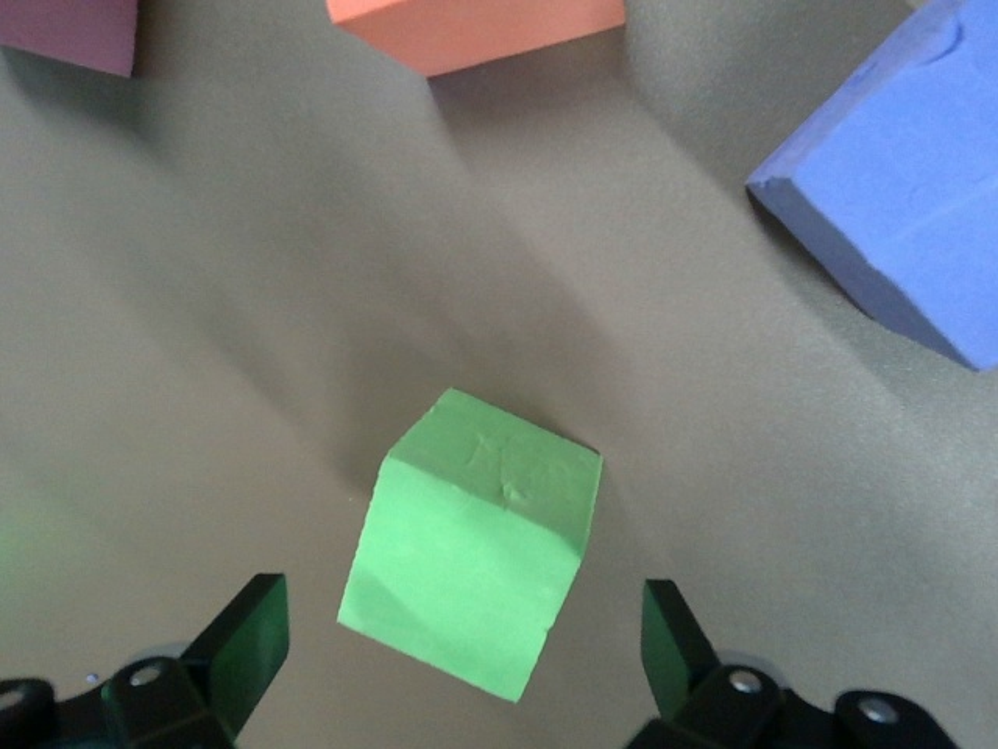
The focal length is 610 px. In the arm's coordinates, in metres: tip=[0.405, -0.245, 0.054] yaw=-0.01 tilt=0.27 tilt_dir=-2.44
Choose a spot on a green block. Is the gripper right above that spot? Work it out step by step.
Green block: at (479, 515)
Going straight down, the gripper lands at: (469, 601)
Gap right in the picture ≈ 0.004 m
Gap up in the picture ≈ 0.027 m
Picture right, in the arm's axes = (cos(yaw), sin(yaw)) = (cos(-0.01), sin(-0.01)) = (1.000, -0.010)
Picture up, in the arm's axes = (-sin(yaw), cos(yaw)) = (0.010, 1.000)
Move = gap right × picture right + gap up × picture up = 0.004 × (1.000, -0.010) + 0.027 × (0.010, 1.000) = (0.004, 0.027) m
Goal = tip + move = (0.405, -0.245) + (0.004, 0.027) = (0.409, -0.218) m
Length of the move = √(0.004² + 0.027²) = 0.027 m
Lined up (within 0.02 m)? 0.027 ≥ 0.02, so no
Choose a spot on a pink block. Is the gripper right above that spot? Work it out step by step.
Pink block: at (81, 31)
Going straight down, the gripper lands at: (469, 601)
Gap right in the picture ≈ -0.130 m
Gap up in the picture ≈ 0.163 m
Picture right, in the arm's axes = (cos(yaw), sin(yaw)) = (cos(-0.01), sin(-0.01)) = (1.000, -0.010)
Picture up, in the arm's axes = (-sin(yaw), cos(yaw)) = (0.010, 1.000)
Move = gap right × picture right + gap up × picture up = -0.130 × (1.000, -0.010) + 0.163 × (0.010, 1.000) = (-0.128, 0.164) m
Goal = tip + move = (0.405, -0.245) + (-0.128, 0.164) = (0.277, -0.081) m
Length of the move = √((-0.128)² + 0.164²) = 0.208 m
Lined up (within 0.02 m)? 0.208 ≥ 0.02, so no
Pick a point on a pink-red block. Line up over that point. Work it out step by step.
Pink-red block: at (438, 38)
Going straight down, the gripper lands at: (469, 601)
Gap right in the picture ≈ -0.008 m
Gap up in the picture ≈ 0.148 m
Picture right, in the arm's axes = (cos(yaw), sin(yaw)) = (cos(-0.01), sin(-0.01)) = (1.000, -0.010)
Picture up, in the arm's axes = (-sin(yaw), cos(yaw)) = (0.010, 1.000)
Move = gap right × picture right + gap up × picture up = -0.008 × (1.000, -0.010) + 0.148 × (0.010, 1.000) = (-0.007, 0.148) m
Goal = tip + move = (0.405, -0.245) + (-0.007, 0.148) = (0.398, -0.097) m
Length of the move = √((-0.007)² + 0.148²) = 0.148 m
Lined up before the move (within 0.02 m)? 0.148 ≥ 0.02, so no
